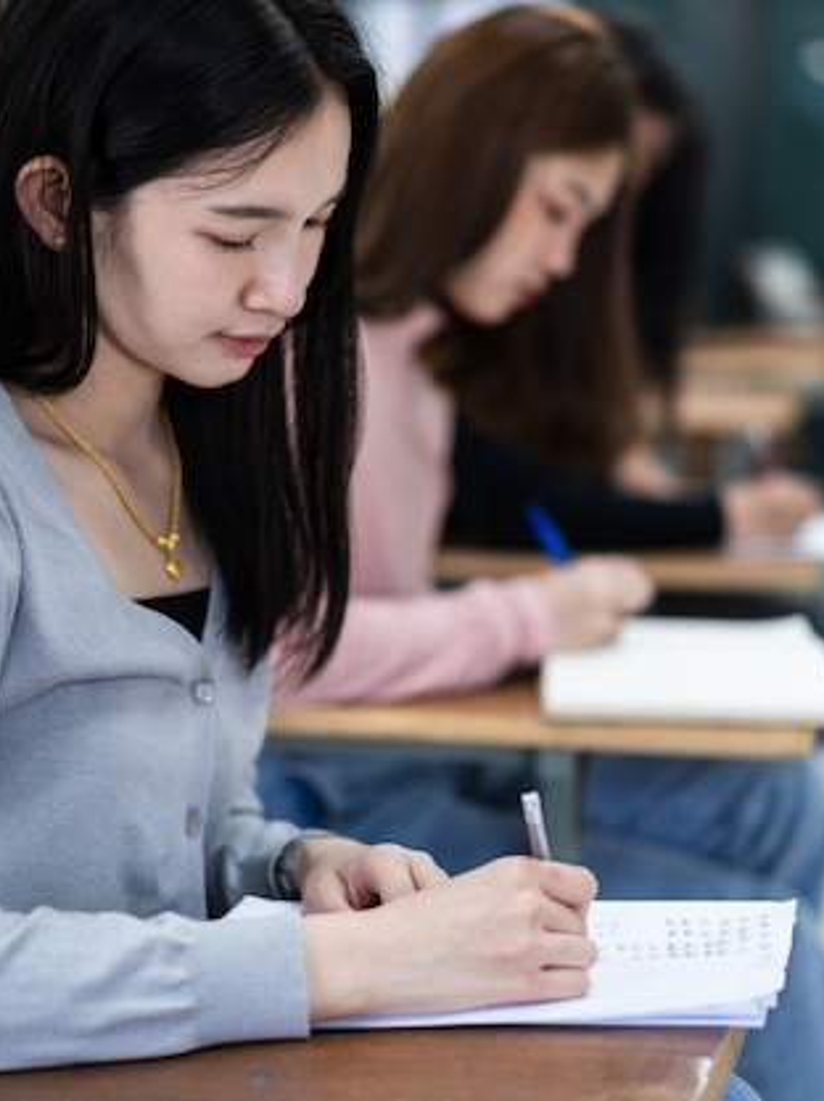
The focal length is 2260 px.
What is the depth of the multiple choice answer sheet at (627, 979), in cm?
114.2
